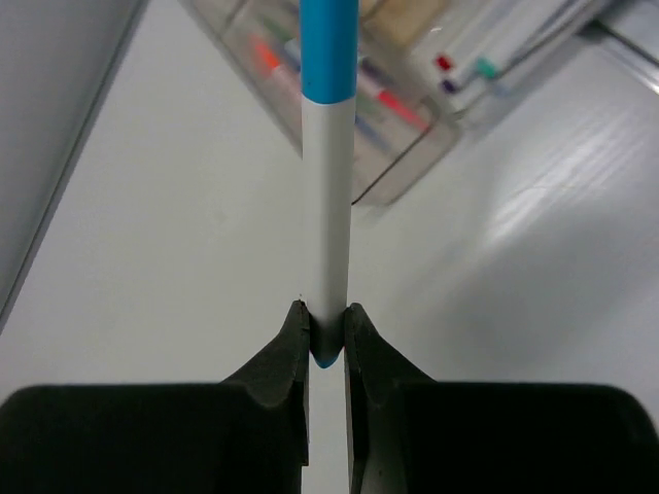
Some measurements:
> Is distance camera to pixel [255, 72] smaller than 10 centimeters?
No
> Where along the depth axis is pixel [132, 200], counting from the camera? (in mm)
440 millimeters
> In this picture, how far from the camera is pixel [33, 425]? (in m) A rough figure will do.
0.03 meters
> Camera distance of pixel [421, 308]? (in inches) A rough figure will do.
12 inches
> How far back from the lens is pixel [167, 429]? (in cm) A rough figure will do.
3 centimeters
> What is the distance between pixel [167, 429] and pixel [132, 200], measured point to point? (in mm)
464 millimeters
